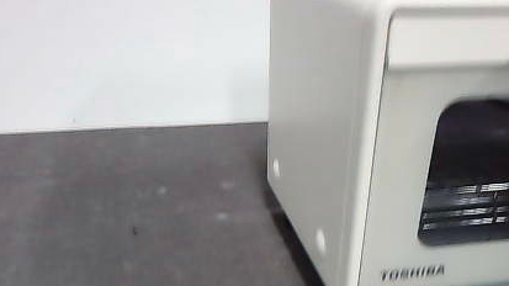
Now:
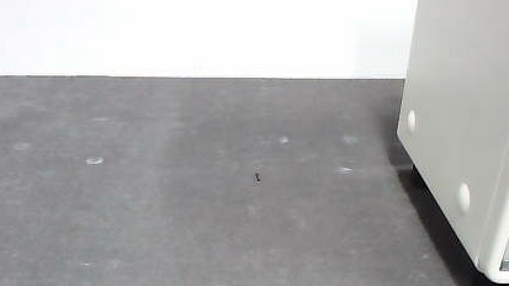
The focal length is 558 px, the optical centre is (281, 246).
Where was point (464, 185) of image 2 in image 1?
[320, 231]
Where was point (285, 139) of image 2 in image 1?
[163, 190]
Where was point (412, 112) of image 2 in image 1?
[276, 161]
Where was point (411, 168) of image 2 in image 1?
[282, 211]
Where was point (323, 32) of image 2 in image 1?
[196, 82]
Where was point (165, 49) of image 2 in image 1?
[36, 105]
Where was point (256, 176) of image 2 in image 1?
[133, 231]
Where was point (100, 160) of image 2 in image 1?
out of view
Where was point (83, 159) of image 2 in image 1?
out of view
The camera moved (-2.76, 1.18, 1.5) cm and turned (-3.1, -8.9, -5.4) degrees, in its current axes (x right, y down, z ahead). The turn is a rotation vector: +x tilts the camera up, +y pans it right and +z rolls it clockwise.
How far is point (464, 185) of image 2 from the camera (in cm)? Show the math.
Match in image 1: (320, 231)
Lens distortion: small
Corrected for the turn = (320, 231) rotated by (3.1, 8.9, 5.4) degrees = (412, 208)
Shift in x = 412 - 464 = -52 px
Pixels from centre = 412 - 281 = 131 px
Depth = (focal length × move right - pixels from centre × move ahead) / shift = (558 × (-2.76) - 131 × 1.5) / (-52) = (-1540.08 - 196.5) / (-52) = -1736.58 / (-52) = 33.4 cm
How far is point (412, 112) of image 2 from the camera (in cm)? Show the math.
Match in image 1: (276, 161)
Lens distortion: small
Corrected for the turn = (276, 161) rotated by (3.1, 8.9, 5.4) degrees = (373, 133)
Shift in x = 373 - 412 = -39 px
Pixels from centre = 373 - 281 = 92 px
Depth = (focal length × move right - pixels from centre × move ahead) / shift = (558 × (-2.76) - 92 × 1.5) / (-39) = (-1540.08 - 138) / (-39) = -1678.08 / (-39) = 43.0 cm
